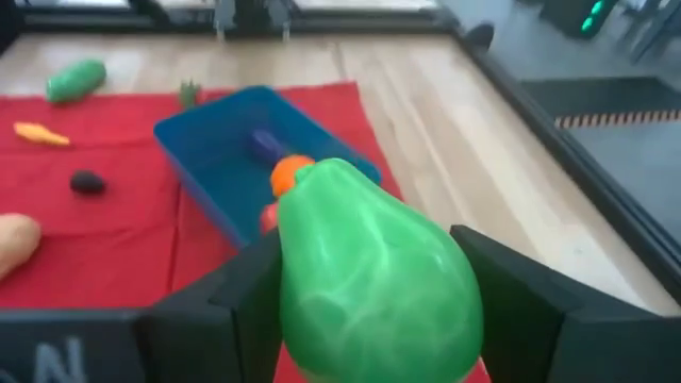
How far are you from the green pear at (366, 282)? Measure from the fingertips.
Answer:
32 mm away.
